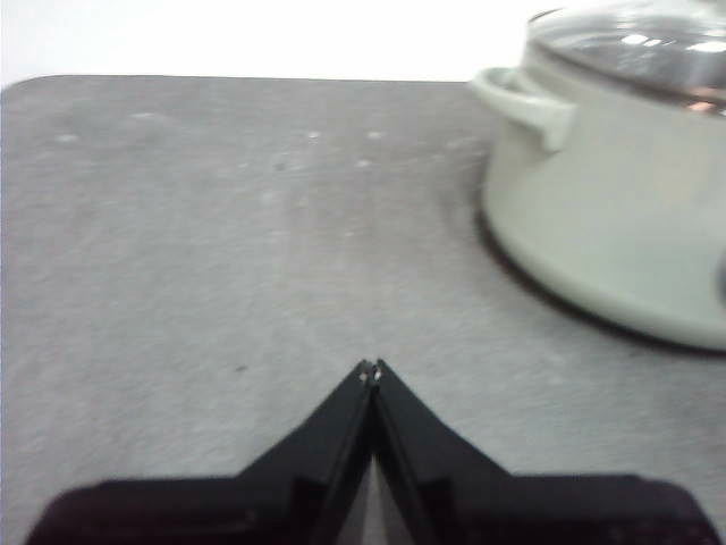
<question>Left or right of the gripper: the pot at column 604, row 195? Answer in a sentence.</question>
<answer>Horizontally, the pot is offset from the gripper to the right.</answer>
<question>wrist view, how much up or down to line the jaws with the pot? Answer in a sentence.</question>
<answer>In the tool frame, the up-or-down offset from the tool line to the pot is 1.8 cm up.</answer>
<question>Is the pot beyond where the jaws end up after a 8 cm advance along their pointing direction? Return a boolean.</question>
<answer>true</answer>
